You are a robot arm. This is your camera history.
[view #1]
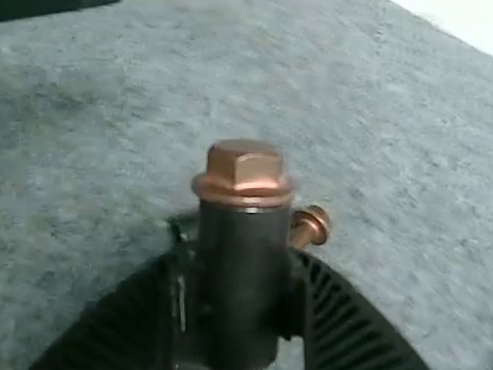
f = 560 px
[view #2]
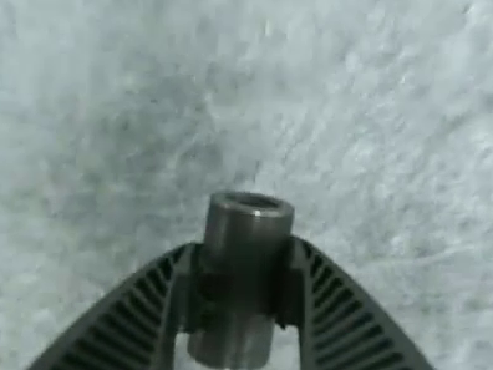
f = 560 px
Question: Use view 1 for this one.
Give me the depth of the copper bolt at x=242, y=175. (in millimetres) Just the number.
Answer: 107

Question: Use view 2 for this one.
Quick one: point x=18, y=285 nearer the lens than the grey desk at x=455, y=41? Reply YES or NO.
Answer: NO

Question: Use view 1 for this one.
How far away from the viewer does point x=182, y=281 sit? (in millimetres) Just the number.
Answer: 113

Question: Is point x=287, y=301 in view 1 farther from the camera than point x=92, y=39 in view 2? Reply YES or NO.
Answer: NO

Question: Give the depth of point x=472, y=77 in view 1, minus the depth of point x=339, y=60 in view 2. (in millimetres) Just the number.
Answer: 172

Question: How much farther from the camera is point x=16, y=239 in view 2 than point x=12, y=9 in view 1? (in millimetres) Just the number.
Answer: 133

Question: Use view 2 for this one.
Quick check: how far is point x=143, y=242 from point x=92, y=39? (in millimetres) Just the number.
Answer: 105

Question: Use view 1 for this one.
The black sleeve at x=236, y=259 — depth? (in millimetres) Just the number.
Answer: 110

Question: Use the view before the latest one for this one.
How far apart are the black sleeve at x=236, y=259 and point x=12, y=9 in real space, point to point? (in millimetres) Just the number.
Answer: 88

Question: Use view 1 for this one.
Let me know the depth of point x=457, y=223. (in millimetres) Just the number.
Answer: 295

